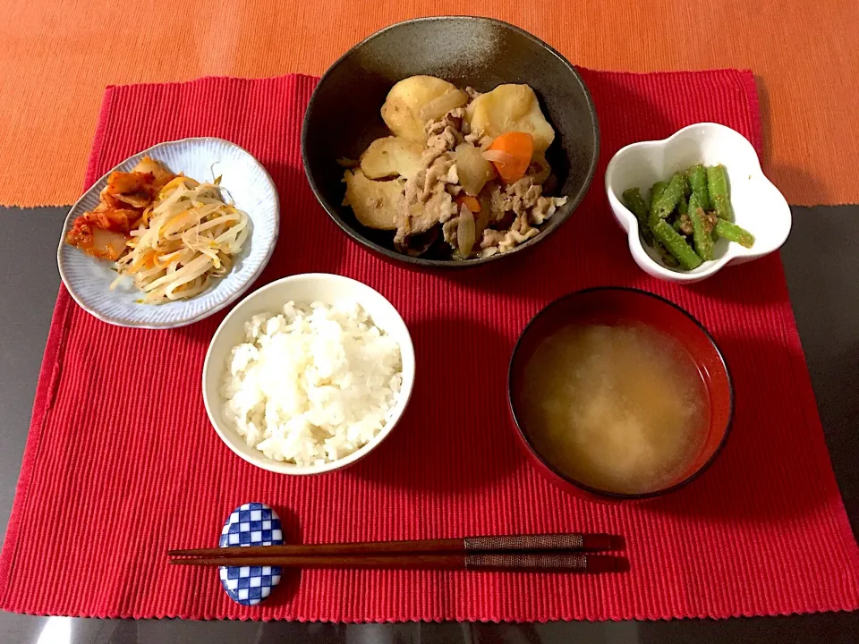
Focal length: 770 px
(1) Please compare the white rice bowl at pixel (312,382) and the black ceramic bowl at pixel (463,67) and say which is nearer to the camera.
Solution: the white rice bowl
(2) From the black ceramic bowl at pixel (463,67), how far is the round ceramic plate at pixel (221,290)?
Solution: 200 mm
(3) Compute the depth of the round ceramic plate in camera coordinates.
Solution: 439 mm
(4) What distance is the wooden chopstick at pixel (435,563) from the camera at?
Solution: 383 mm
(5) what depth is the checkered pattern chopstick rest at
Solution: 399 mm
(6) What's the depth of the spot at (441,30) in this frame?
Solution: 462 mm
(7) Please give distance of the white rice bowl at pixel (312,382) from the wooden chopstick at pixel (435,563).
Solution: 110 mm
